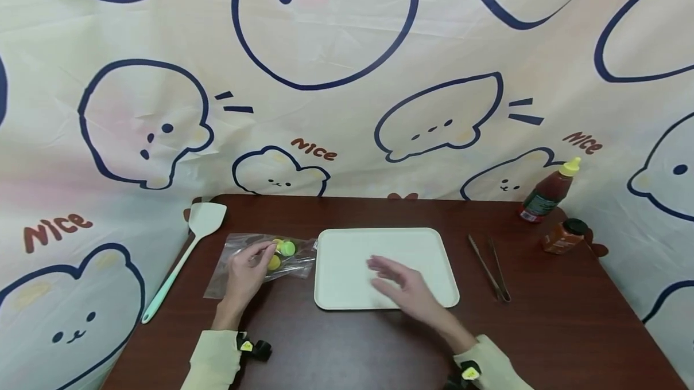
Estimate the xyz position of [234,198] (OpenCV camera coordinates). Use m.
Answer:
(-0.335, 0.012, 0.815)

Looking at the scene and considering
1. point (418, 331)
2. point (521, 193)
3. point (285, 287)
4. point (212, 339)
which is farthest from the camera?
point (521, 193)

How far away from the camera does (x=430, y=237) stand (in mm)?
666

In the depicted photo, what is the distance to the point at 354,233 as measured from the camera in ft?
2.203

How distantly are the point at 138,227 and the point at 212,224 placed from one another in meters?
0.176

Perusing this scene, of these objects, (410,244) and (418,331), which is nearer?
(418,331)

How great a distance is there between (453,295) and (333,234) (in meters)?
0.303

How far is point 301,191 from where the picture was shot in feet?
2.552

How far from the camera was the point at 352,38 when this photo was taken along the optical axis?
42.5cm

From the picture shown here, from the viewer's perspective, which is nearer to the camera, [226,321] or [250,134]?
[226,321]

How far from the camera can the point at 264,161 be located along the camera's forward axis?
26.17 inches

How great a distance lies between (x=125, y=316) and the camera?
0.494 meters

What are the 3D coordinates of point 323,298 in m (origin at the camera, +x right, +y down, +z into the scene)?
(-0.049, 0.234, 0.558)

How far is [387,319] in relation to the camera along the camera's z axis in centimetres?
53.6

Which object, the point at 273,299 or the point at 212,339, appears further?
the point at 273,299

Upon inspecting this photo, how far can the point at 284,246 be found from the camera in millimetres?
623

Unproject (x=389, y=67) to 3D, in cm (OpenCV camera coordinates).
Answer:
(7.0, -23.7, 45.8)

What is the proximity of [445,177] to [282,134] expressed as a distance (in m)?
0.432

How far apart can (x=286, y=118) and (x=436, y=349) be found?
0.573m

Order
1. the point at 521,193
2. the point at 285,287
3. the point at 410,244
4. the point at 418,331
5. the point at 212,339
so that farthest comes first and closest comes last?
1. the point at 521,193
2. the point at 410,244
3. the point at 285,287
4. the point at 418,331
5. the point at 212,339

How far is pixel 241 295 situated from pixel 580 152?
2.683 ft

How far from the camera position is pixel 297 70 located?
47.2cm

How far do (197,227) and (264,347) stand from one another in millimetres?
368
